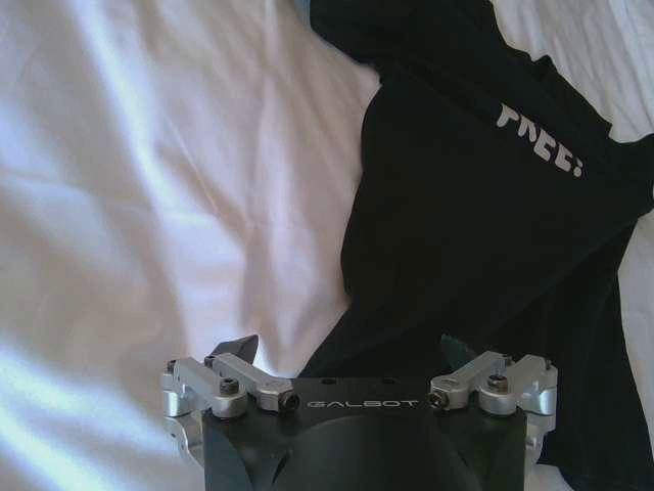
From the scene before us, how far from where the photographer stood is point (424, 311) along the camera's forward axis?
1.096ft

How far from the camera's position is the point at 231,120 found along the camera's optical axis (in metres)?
0.295

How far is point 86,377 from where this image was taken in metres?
0.210

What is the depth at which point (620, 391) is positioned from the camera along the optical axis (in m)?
0.474

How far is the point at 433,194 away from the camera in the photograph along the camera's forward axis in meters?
0.385

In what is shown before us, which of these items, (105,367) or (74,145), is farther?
(74,145)

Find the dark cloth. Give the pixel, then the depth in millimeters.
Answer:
(491, 235), 416 millimeters

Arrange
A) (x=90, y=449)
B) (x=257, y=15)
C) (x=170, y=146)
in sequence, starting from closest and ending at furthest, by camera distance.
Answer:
(x=90, y=449) → (x=170, y=146) → (x=257, y=15)

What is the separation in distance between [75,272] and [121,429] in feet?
0.291

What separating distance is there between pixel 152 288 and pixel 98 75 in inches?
5.75

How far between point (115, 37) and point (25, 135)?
0.314 ft

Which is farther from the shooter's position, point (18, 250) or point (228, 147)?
point (228, 147)

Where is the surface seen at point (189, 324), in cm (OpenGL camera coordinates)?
(-8.5, -4.5, -24.5)

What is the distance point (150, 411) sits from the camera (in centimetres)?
22.0

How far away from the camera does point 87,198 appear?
0.237 meters

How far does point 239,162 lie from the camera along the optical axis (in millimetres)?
288

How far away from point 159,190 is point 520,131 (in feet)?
1.534

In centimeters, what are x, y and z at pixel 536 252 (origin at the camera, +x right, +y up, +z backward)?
(23.4, -0.1, -44.9)
